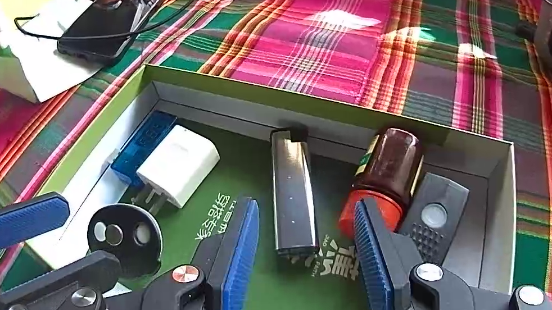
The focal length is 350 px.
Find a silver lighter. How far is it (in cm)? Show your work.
Pixel: (293, 194)
Endpoints: (272, 194), (312, 192)
Size in the image = √((312 - 272)² + (194 - 192)²) = 40 px
Actual size ≈ 2.1 cm
Distance from the camera = focal length · actual size / size in the image = 350 · 2.1 / 40 = 18.4 cm
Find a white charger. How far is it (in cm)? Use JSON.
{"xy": [179, 174], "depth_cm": 17.8}
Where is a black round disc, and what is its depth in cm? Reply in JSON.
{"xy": [126, 238], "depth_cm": 15.1}
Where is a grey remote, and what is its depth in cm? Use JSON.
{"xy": [435, 216], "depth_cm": 15.1}
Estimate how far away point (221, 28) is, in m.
0.302
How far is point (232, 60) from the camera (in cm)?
27.3
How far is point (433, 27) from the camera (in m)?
0.298
